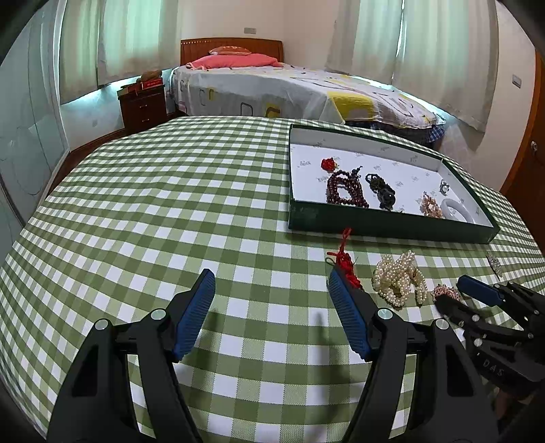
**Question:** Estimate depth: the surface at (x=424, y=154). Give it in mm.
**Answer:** 321 millimetres from the camera.

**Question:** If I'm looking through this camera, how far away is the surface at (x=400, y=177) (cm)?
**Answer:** Roughly 29.2 centimetres.

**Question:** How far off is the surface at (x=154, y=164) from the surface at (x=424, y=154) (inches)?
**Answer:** About 19.1 inches.

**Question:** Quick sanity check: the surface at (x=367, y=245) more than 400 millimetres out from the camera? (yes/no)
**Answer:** No.

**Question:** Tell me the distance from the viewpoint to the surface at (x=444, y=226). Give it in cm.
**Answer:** I'd estimate 17.4 centimetres.

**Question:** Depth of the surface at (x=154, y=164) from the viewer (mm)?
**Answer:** About 278 millimetres from the camera.

